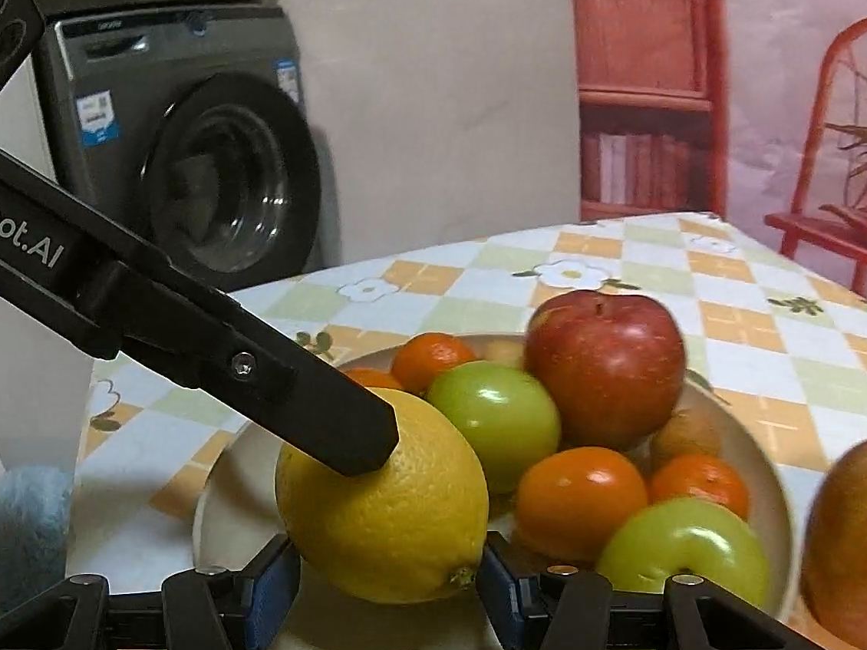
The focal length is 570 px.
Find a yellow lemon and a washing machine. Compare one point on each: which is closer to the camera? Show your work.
Yellow lemon: pixel (398, 532), depth: about 12.1 cm
Washing machine: pixel (173, 113), depth: about 80.1 cm
Compare the depths: 12.1 < 80.1
Closer: yellow lemon
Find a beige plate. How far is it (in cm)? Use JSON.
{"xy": [338, 646], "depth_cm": 15.6}
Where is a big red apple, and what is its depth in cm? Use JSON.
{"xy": [607, 359], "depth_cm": 17.9}
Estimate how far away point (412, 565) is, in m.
0.123
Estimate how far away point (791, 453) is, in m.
0.205
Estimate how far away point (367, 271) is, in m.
0.409
